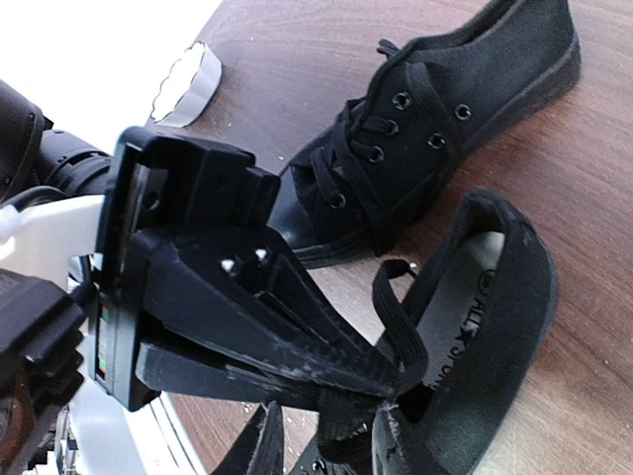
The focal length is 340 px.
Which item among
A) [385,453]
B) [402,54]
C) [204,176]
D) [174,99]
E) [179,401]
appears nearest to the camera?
[385,453]

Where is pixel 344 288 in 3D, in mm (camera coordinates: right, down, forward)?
(15, 35, 219)

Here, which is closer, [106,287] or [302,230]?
[106,287]

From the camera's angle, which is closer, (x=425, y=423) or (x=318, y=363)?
(x=318, y=363)

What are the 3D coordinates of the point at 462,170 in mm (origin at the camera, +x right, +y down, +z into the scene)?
(84, -39, 186)

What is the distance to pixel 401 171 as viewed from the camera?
0.556 ft

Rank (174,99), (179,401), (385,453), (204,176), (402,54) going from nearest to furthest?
(385,453) → (204,176) → (402,54) → (179,401) → (174,99)

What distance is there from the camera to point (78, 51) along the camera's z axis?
0.49 metres

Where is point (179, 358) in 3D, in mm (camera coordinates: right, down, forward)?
(-41, 36, 87)

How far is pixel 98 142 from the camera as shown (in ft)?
2.02

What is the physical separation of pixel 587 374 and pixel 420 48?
182 mm

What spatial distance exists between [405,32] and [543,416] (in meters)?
0.29

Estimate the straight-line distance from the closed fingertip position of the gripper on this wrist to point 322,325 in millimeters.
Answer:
32

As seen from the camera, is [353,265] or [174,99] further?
[174,99]

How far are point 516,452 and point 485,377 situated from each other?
7.1 cm

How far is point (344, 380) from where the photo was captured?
0.09 m

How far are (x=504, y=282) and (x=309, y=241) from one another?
11.6cm

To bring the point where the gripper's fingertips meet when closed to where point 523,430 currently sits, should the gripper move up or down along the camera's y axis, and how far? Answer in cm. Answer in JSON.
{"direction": "down", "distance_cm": 4.4}

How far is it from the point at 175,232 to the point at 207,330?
0.098ft

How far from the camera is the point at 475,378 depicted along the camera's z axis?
108mm

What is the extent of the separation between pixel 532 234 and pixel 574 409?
0.10m

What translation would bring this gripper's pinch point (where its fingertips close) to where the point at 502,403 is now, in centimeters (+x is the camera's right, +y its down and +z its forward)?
(7.2, 1.3, 1.8)

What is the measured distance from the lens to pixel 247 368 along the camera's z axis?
9.0 centimetres

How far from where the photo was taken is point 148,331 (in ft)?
0.29

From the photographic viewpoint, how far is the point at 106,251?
0.09 meters

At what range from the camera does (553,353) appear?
13.1 cm

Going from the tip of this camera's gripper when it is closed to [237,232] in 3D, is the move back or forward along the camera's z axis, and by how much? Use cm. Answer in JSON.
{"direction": "forward", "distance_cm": 2.4}
